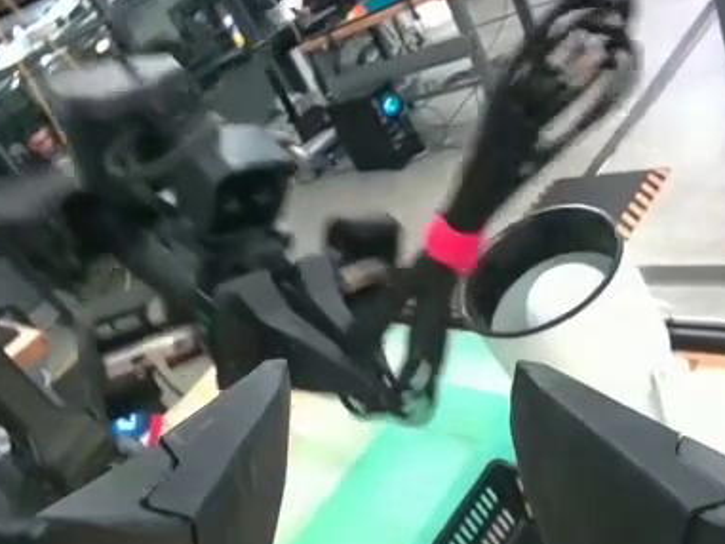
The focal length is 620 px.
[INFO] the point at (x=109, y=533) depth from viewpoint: 1.6 inches.
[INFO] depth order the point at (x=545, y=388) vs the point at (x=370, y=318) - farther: The point at (x=370, y=318).
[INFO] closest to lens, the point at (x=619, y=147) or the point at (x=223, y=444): The point at (x=223, y=444).
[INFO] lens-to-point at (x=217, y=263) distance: 11.7 inches.
